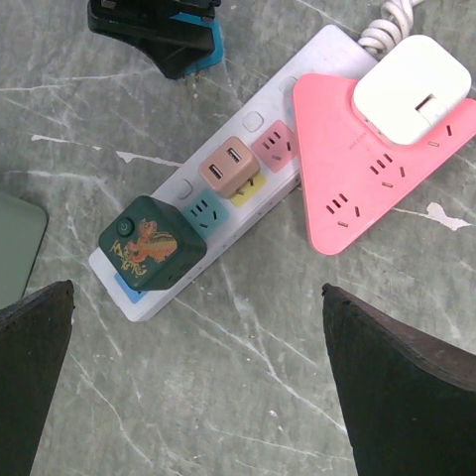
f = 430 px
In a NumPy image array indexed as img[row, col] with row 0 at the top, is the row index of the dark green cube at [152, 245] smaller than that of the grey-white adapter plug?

no

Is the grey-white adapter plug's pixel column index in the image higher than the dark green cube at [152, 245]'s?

yes

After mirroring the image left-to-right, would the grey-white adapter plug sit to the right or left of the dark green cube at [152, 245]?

left

